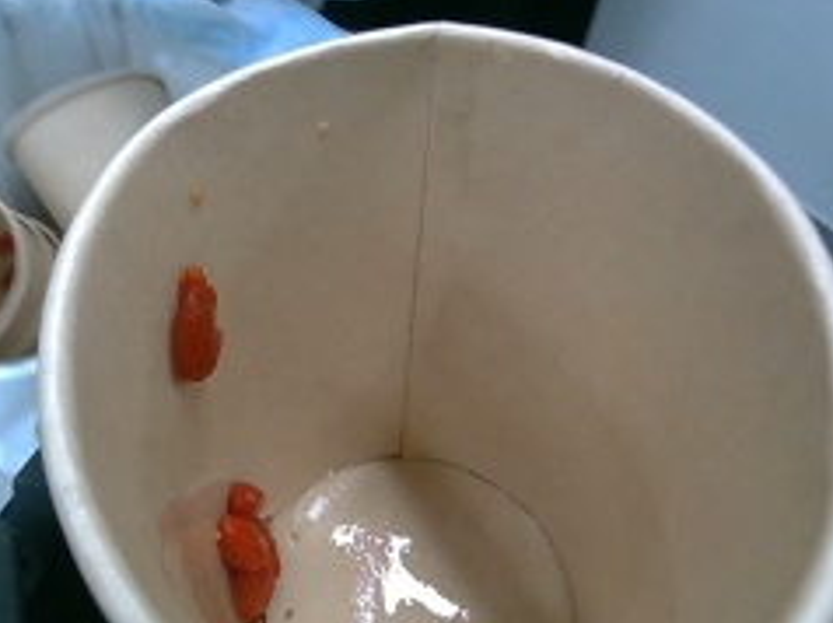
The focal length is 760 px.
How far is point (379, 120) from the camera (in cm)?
11.2
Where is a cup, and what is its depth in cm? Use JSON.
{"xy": [78, 124], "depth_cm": 29.8}
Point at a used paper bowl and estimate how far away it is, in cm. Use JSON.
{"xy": [516, 264], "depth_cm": 13.1}
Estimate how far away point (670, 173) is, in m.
0.092
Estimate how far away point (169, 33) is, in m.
0.296
